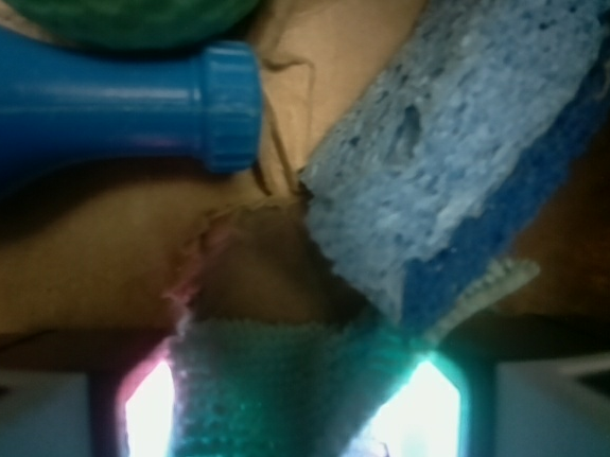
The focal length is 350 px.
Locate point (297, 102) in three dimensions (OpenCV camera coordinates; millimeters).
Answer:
(-1, -19, 54)

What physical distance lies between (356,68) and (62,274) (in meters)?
0.059

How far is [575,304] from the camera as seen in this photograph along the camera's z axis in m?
0.068

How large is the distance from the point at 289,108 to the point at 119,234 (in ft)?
0.115

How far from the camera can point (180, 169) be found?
0.185 ft

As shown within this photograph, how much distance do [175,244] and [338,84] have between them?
0.037 meters

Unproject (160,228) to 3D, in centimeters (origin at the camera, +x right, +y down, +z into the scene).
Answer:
(-2.4, 0.0, 5.8)

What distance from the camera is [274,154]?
55 mm

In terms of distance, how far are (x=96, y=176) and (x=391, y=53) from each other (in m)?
0.051

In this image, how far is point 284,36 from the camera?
0.169ft

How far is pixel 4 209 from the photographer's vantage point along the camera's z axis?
0.052m

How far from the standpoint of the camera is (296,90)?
5.3 cm

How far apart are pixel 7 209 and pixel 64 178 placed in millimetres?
11

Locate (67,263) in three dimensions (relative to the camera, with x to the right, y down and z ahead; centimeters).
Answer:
(-4.0, 0.6, 5.5)

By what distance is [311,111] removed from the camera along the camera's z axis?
0.054m

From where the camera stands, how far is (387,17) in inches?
2.09

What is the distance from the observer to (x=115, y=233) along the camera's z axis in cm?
5.7
